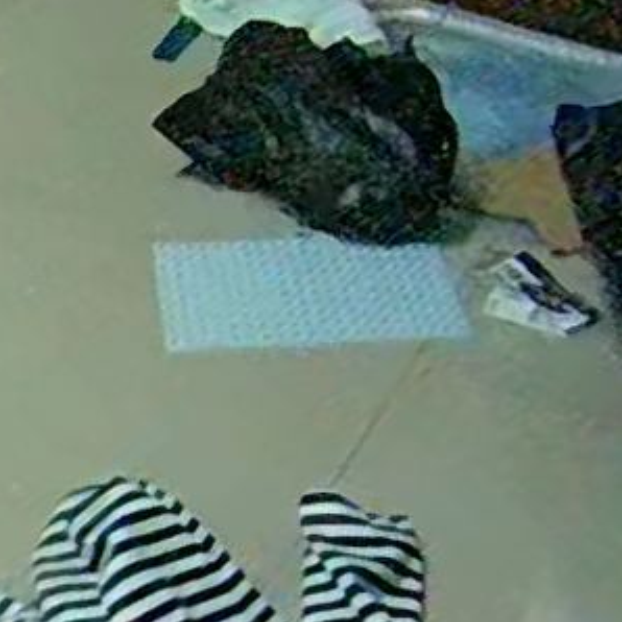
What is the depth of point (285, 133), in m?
1.003
